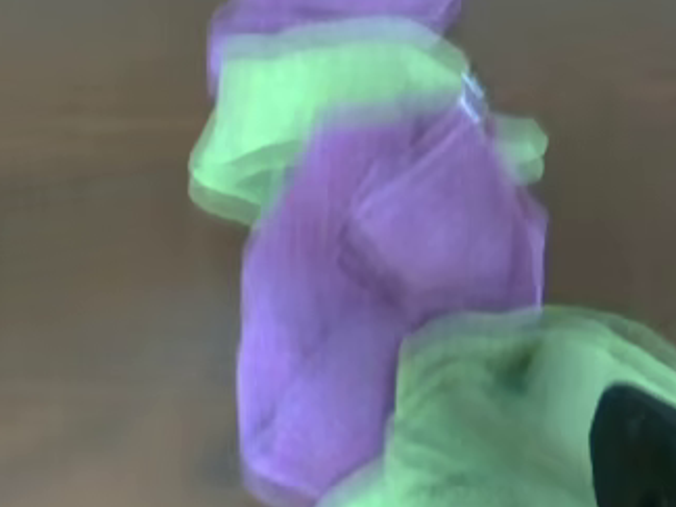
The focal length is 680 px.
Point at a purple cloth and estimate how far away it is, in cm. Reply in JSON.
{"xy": [397, 238], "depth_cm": 34.0}
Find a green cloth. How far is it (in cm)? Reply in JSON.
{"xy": [472, 499], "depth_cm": 29.6}
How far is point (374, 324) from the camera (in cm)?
35.3
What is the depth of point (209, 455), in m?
0.355
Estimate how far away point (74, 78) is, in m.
0.509
